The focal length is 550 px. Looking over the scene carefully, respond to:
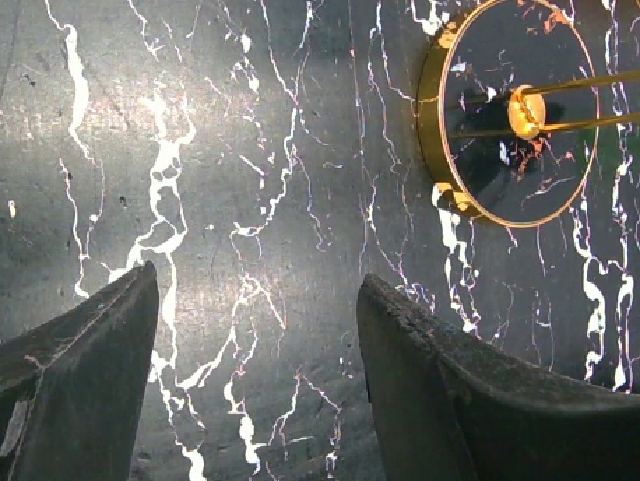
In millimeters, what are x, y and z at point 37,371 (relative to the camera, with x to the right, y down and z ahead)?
(-41, 19, 77)

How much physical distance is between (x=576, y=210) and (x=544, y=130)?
3.79 inches

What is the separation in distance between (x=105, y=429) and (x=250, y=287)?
0.669 ft

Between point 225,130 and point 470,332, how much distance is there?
22.4cm

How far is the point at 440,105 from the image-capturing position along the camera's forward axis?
13.39 inches

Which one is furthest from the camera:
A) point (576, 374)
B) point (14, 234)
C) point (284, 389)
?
point (576, 374)

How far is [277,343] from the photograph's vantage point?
1.038 feet

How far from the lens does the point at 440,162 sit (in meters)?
0.351

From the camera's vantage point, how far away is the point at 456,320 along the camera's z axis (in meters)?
0.388

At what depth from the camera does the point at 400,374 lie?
0.341 ft

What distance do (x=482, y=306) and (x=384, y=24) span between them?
0.204 m

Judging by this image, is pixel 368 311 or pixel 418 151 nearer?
pixel 368 311

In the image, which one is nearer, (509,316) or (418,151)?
(418,151)

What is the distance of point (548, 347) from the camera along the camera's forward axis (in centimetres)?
44.1

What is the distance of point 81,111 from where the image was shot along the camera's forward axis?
0.817 ft

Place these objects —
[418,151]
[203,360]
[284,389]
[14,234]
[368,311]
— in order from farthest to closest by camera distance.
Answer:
[418,151], [284,389], [203,360], [14,234], [368,311]

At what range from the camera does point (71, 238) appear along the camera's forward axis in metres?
0.252

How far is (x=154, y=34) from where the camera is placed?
0.264 meters

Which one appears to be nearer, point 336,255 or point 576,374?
point 336,255

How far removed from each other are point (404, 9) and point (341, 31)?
5.1 cm

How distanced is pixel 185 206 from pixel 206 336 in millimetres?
71

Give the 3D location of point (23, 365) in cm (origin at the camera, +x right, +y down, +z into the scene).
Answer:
(-4.5, 1.9, 7.9)

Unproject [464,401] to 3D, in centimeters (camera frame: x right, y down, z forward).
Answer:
(1.8, 2.1, 7.3)
